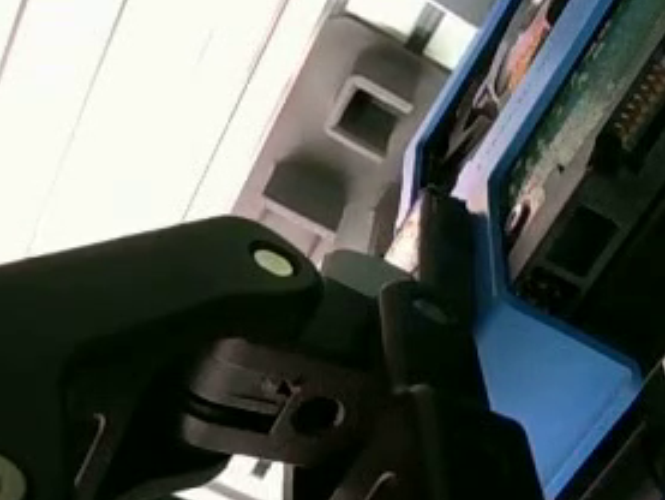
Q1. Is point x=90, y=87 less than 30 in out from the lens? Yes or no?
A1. Yes

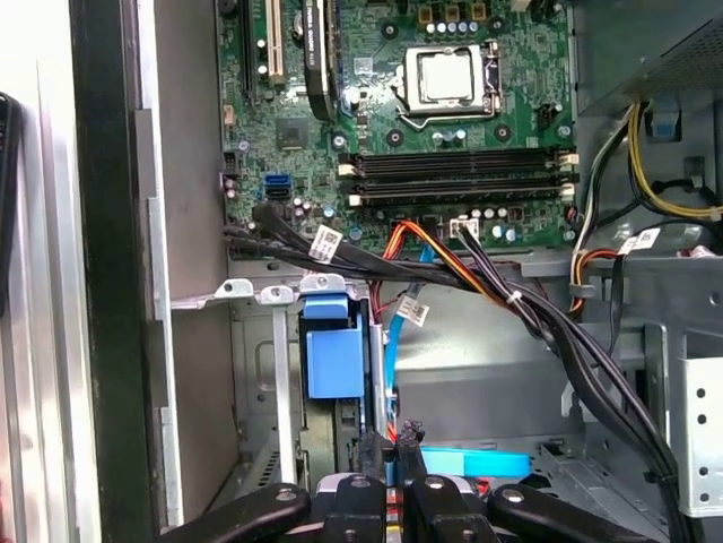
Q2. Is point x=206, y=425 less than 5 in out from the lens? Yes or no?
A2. No

